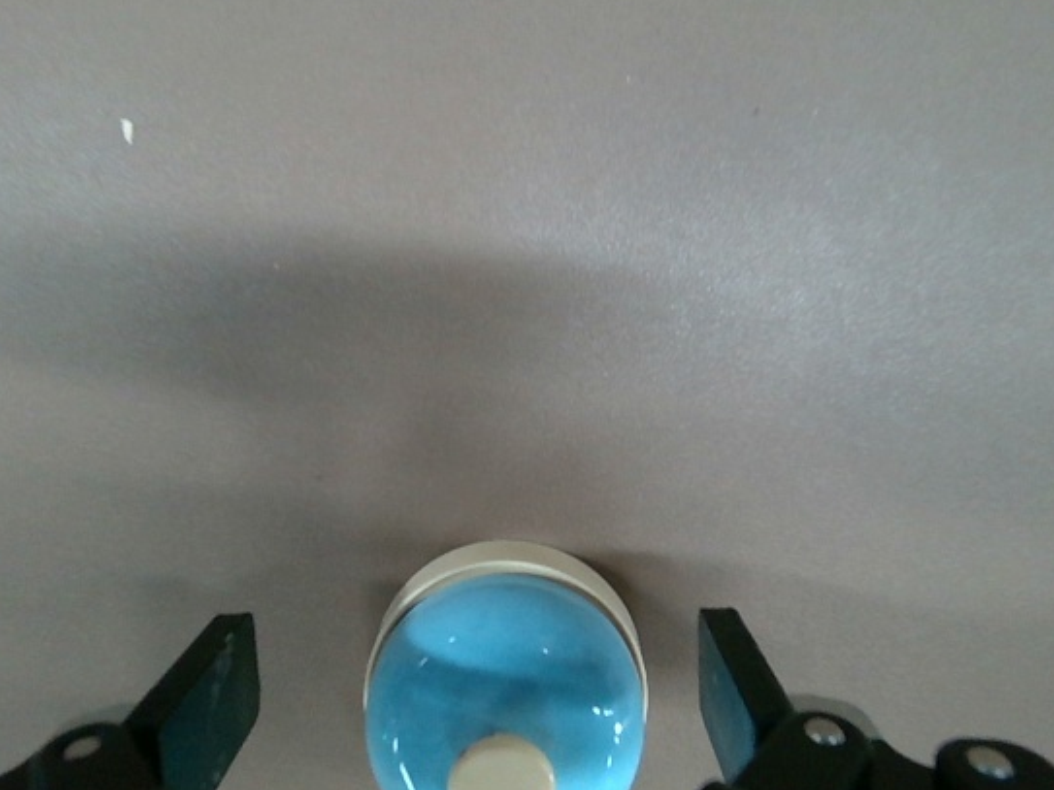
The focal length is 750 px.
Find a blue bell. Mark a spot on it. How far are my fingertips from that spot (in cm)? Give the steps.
Where the fingertips would meet: pixel (477, 624), depth ~ 16.4 cm
Blue bell: pixel (505, 699), depth ~ 14.0 cm
Ahead = object depth - fingertip depth = 14.0 - 16.4 = -2.4 cm
Right of the fingertips ~ 0.7 cm
Down from the fingertips ~ 0.6 cm
Total distance = sqrt(ahead**2 + right**2 + down**2) = sqrt((-2.4)**2 + 0.7**2 + 0.6**2) = 2.6 cm
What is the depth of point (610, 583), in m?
0.17
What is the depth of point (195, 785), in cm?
12.0
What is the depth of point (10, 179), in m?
0.17
